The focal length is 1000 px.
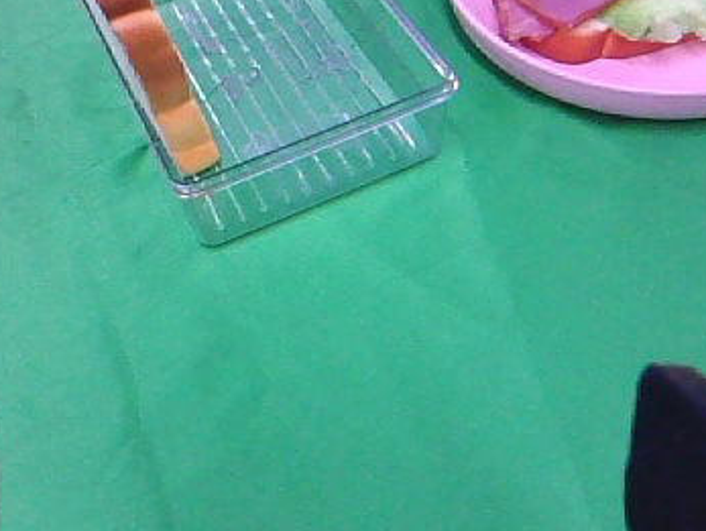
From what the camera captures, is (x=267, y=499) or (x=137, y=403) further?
(x=137, y=403)

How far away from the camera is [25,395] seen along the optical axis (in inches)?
16.00

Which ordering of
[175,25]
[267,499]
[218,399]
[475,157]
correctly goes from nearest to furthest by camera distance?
[267,499] < [218,399] < [475,157] < [175,25]

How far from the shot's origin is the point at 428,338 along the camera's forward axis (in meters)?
0.413

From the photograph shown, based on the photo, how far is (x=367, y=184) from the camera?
46.0 cm

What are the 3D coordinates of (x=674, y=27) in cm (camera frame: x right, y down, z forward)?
(15.3, -11.4, 48.1)

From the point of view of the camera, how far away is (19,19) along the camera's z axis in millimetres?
544

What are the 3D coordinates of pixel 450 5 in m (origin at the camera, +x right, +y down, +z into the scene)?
(0.053, -0.140, 0.532)

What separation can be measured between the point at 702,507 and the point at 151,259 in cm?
36.0

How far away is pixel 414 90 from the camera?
46.7 cm

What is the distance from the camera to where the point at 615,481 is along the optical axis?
0.376m

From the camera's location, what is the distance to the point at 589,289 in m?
0.423

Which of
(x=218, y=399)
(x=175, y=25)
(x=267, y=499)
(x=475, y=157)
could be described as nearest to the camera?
(x=267, y=499)

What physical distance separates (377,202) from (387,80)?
0.243 ft

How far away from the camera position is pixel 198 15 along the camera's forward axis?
21.18 inches

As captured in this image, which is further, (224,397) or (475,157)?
(475,157)

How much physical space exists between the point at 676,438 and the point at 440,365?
29.6 centimetres

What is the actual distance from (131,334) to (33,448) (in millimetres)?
59

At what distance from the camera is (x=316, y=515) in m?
0.373

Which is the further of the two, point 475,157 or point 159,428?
point 475,157

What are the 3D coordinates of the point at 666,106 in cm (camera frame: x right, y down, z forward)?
(14.0, -7.2, 45.5)

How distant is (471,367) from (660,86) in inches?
7.05

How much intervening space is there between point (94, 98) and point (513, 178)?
0.706 feet
